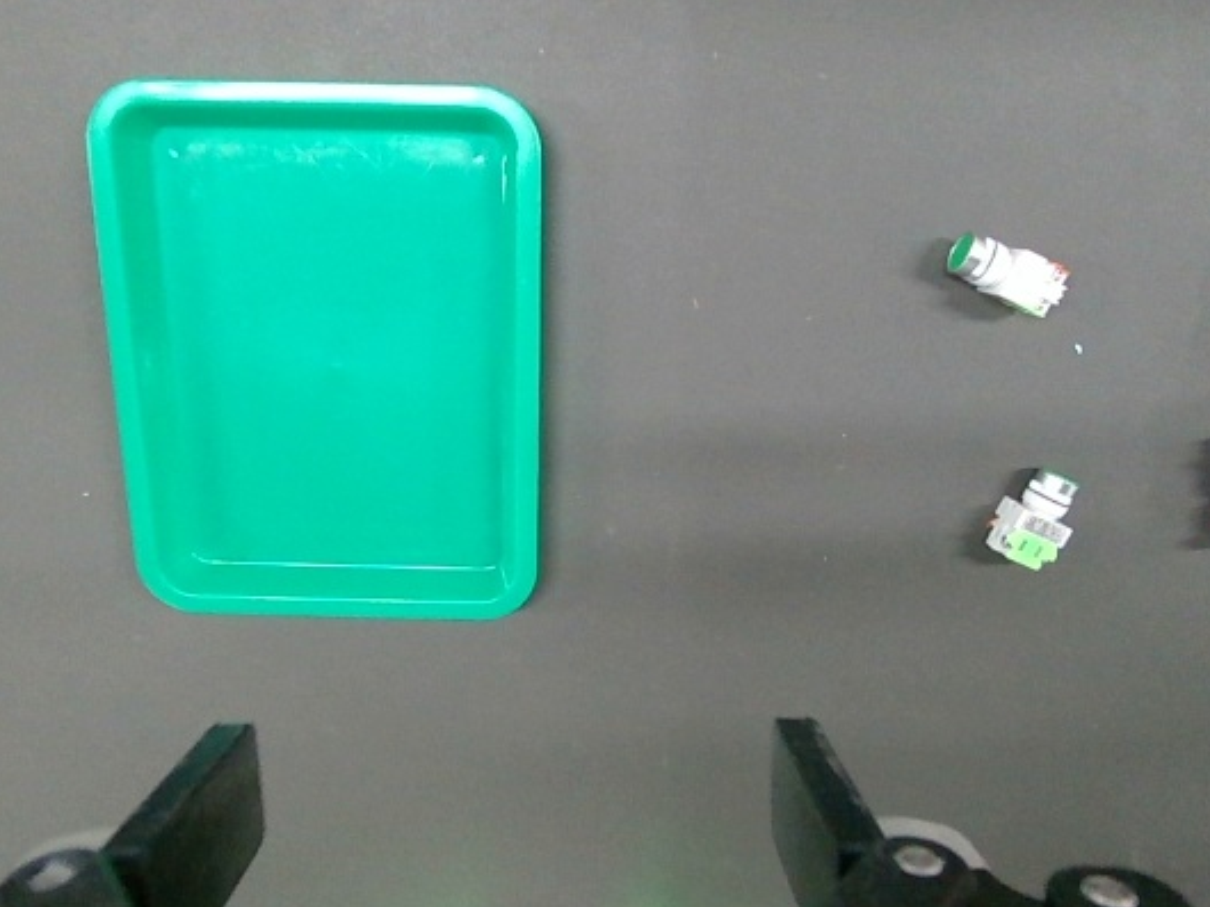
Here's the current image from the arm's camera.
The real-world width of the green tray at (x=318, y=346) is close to 26.4 centimetres.
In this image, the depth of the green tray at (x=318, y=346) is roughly 56.7 centimetres.
